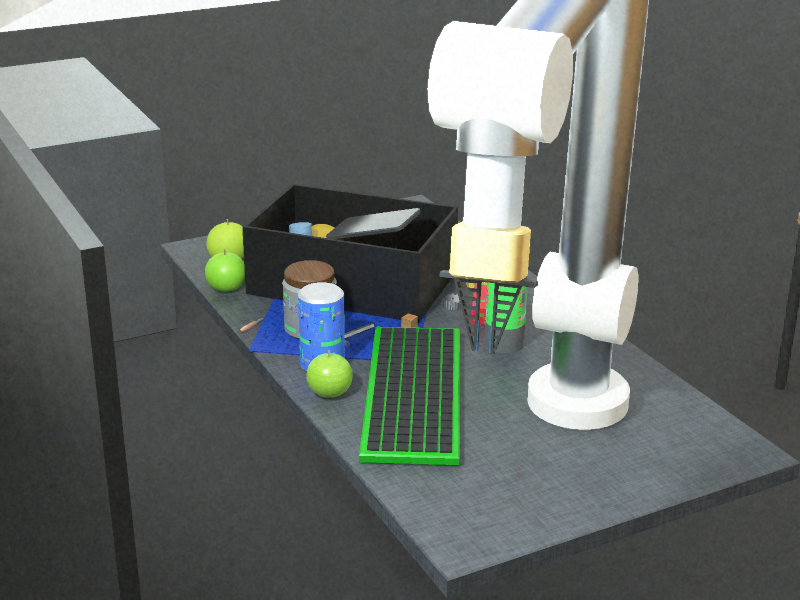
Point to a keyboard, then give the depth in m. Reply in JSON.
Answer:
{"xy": [413, 397], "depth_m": 1.809}

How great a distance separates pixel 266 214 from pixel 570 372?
64.1 centimetres

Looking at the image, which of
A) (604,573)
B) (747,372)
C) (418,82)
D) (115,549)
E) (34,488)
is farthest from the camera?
(418,82)

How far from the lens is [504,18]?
133.3 centimetres

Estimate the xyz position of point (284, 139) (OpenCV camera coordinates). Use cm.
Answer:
(-42.5, -59.0, 476.2)

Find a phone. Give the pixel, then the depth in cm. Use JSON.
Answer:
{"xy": [374, 224], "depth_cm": 209.4}

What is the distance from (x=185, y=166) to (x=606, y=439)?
3018 mm

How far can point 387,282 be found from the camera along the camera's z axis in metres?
2.027

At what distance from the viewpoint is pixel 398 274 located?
2.014 meters

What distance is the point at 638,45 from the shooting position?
1.589 m

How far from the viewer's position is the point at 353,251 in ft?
6.640

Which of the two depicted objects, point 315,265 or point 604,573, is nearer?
point 315,265

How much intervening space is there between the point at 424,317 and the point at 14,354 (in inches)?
27.61

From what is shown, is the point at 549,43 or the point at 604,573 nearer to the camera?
the point at 549,43

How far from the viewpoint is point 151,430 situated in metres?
2.982

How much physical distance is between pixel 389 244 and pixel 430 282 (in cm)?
18.3

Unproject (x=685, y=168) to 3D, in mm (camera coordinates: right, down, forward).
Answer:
(996, -459, 4517)

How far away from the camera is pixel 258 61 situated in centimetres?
566.2

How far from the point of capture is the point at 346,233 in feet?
6.897
